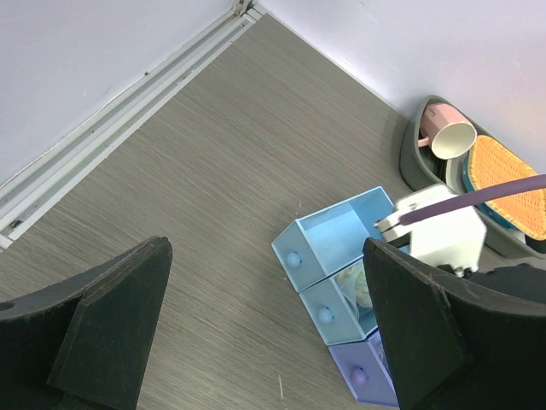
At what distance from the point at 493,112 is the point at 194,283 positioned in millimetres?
689

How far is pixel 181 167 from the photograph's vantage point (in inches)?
17.33

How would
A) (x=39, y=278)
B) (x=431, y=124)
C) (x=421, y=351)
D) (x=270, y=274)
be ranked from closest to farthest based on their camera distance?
(x=421, y=351) < (x=39, y=278) < (x=270, y=274) < (x=431, y=124)

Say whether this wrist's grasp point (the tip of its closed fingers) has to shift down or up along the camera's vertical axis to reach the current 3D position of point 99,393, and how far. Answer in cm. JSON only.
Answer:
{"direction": "down", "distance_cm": 3.2}

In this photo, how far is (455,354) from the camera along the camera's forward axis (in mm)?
77

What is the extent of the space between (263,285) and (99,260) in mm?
187

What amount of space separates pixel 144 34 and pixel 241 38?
8.02 inches

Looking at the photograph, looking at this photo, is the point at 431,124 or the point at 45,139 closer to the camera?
the point at 45,139

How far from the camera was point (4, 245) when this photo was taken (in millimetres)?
322

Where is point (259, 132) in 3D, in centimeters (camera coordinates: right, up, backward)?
(-2.2, 11.6, -52.6)

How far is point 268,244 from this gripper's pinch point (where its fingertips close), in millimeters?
297

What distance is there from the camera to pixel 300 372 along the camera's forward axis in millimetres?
388

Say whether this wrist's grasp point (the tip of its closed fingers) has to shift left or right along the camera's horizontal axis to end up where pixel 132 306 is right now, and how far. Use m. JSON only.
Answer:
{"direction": "left", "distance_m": 0.043}

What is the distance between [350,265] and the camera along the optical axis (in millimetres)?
394

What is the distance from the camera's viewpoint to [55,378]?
0.230 ft

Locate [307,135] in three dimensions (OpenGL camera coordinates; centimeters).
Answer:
(5.7, 12.2, -57.2)

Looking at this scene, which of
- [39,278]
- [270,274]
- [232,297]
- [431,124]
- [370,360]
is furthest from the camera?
[431,124]

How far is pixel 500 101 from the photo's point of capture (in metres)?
0.670

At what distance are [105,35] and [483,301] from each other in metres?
0.454

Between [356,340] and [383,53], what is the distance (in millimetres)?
584

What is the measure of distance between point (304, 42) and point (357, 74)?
0.134m

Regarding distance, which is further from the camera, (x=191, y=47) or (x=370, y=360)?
(x=191, y=47)

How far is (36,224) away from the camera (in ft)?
1.116

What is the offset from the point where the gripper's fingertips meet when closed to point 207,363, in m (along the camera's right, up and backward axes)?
(-0.066, -0.147, -0.201)

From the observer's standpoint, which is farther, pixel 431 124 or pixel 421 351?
pixel 431 124

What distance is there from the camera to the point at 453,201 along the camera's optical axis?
0.683 feet

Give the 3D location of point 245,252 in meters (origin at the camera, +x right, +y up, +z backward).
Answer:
(-0.036, -0.058, -0.425)
